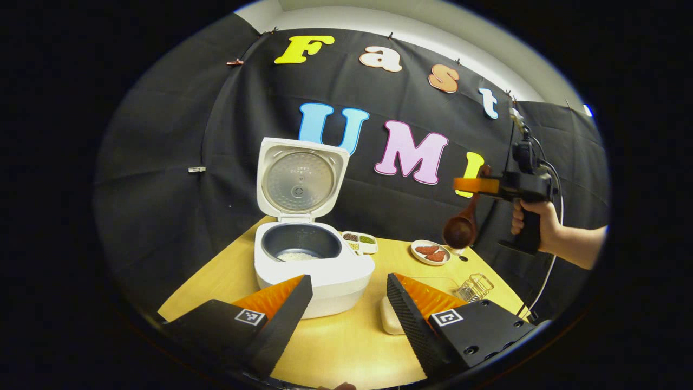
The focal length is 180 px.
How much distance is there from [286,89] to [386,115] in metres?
0.516

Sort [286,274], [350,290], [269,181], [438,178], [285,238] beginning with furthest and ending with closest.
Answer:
[438,178] → [285,238] → [269,181] → [350,290] → [286,274]

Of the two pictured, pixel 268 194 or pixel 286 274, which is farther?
pixel 268 194

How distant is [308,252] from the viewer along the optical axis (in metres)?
0.510

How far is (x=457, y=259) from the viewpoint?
69.0 cm

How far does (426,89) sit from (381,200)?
73.2 centimetres

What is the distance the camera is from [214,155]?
0.673m

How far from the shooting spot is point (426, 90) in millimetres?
679

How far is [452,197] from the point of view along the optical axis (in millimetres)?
823

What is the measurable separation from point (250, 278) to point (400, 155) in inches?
32.15

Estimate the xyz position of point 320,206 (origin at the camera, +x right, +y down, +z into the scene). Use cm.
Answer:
(-8.0, 2.6, 51.6)

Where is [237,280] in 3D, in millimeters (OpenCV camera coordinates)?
(-308, 260, 360)

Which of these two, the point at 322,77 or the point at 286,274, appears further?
the point at 322,77

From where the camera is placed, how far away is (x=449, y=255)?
669 millimetres

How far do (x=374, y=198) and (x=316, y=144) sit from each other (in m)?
0.483

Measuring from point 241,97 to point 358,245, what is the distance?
101.0 centimetres

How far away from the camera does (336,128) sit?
0.738m

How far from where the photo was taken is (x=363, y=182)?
810mm

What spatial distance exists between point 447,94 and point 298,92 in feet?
2.626

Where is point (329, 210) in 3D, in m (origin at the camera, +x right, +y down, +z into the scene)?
(-0.056, 0.040, 0.529)

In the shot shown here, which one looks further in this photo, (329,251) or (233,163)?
(233,163)

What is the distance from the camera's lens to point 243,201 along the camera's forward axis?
795mm

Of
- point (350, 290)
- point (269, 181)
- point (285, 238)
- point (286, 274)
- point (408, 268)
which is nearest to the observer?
point (286, 274)
